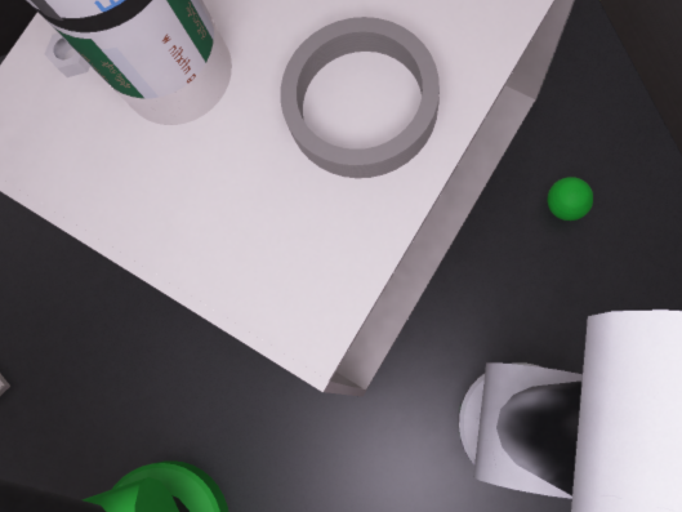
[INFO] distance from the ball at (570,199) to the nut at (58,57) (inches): 18
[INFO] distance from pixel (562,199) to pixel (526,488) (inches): 11
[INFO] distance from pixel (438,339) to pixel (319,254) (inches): 12
